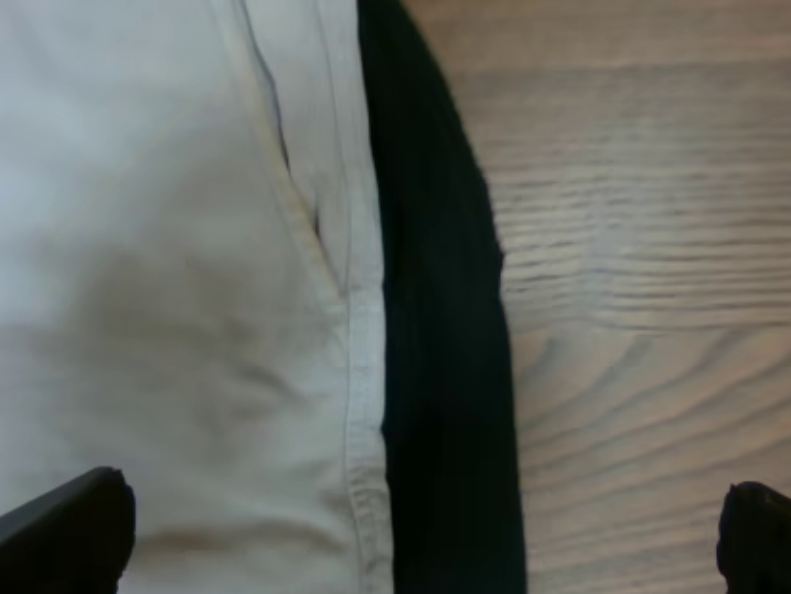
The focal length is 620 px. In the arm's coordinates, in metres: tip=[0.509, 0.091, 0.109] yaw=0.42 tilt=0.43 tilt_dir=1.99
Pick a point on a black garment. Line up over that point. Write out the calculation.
Black garment: pixel (449, 423)
Where the gripper would land: (430, 379)
Offset right in the image ≈ 0.007 m
Offset up in the image ≈ -0.014 m
Image right, in the arm's axes = (cos(yaw), sin(yaw)) = (cos(0.42), sin(0.42)) = (0.913, 0.408)
Image up, in the arm's axes = (-sin(yaw), cos(yaw)) = (-0.408, 0.913)
Move = offset right · image right + offset up · image up = 0.007 · (0.913, 0.408) + (-0.014) · (-0.408, 0.913) = (0.012, -0.010) m
Target = tip + move = (0.509, 0.091) + (0.012, -0.010) = (0.521, 0.081) m
Distance to move = √(0.012² + (-0.010)²) = 0.016 m
Lined up before moving (within 0.02 m)? 0.016 < 0.02, so yes
